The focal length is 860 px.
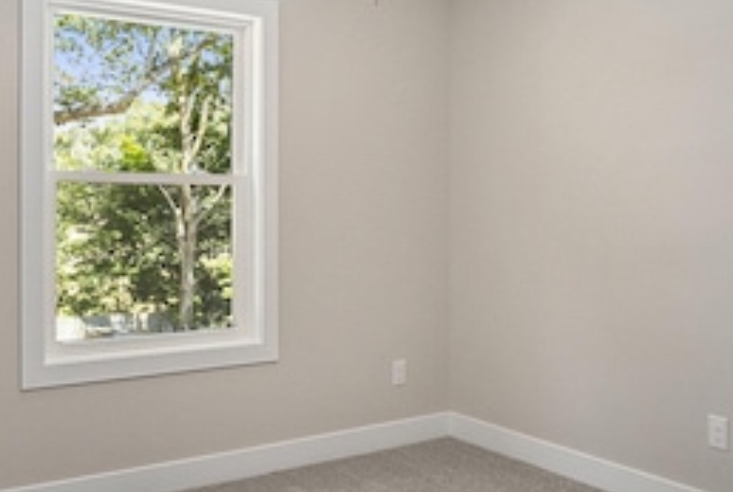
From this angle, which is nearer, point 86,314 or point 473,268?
point 86,314

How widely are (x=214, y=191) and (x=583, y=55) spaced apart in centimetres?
182

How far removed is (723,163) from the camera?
340 centimetres

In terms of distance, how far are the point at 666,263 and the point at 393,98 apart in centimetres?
162

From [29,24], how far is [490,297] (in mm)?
2555

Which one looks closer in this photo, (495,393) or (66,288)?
(66,288)

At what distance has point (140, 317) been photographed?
387cm

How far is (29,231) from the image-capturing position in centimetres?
342

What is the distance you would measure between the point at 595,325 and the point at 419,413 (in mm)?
1155

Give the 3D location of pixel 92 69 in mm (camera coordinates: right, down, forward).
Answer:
(-1204, -775, 3703)

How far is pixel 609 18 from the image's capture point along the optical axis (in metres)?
3.80

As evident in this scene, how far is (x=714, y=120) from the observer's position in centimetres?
342

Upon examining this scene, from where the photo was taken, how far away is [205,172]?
4.00 m

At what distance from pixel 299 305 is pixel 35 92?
61.5 inches

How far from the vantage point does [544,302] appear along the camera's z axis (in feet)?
13.7

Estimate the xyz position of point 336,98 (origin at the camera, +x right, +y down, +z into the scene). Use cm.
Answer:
(-15, -74, 426)

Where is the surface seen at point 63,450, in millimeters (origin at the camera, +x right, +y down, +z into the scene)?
(-1249, 836, 3536)

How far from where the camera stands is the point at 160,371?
3763mm

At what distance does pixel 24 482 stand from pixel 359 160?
213 cm

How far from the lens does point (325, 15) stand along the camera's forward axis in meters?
4.20

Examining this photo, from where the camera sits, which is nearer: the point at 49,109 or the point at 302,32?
the point at 49,109
